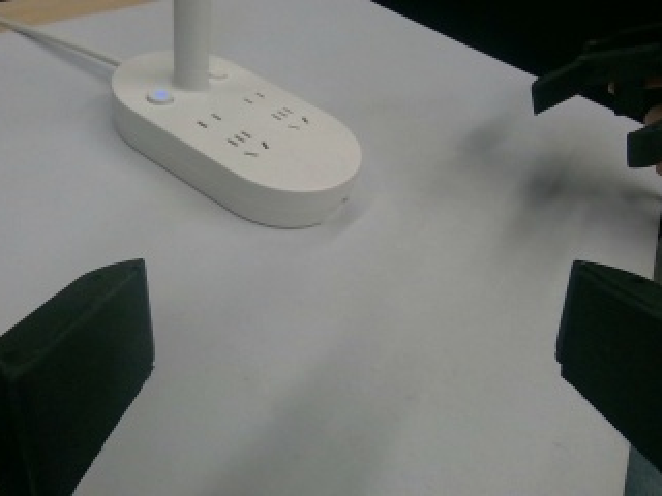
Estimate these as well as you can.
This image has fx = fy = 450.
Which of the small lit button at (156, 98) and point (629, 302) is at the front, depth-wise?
Point (629, 302).
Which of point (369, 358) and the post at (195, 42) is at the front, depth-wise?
Point (369, 358).
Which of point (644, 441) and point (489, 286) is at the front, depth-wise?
Point (644, 441).
